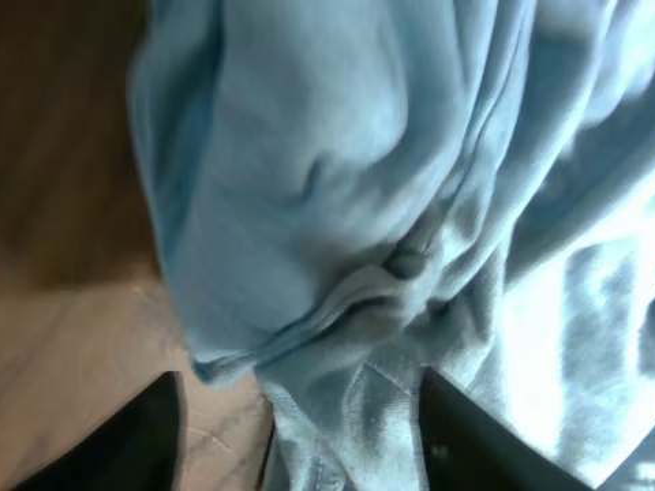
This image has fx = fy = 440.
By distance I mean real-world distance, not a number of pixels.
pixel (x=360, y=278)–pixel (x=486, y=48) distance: 6.5cm
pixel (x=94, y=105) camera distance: 10.6cm
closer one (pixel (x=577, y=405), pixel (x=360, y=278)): Pixel (x=360, y=278)
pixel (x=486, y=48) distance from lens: 11.1cm
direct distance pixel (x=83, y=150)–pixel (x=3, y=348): 5.9cm
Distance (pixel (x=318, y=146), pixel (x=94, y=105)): 5.9cm
